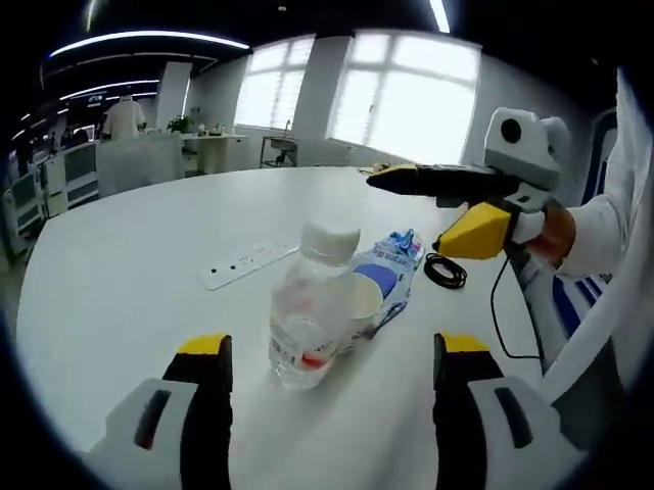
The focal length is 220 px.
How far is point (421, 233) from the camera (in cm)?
67.8
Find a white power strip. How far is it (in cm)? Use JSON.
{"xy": [223, 271], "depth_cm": 31.1}
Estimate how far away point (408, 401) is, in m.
0.18
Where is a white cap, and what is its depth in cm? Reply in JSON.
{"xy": [328, 247], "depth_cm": 11.0}
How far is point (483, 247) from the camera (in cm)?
9.7
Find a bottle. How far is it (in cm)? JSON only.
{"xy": [312, 298], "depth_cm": 12.0}
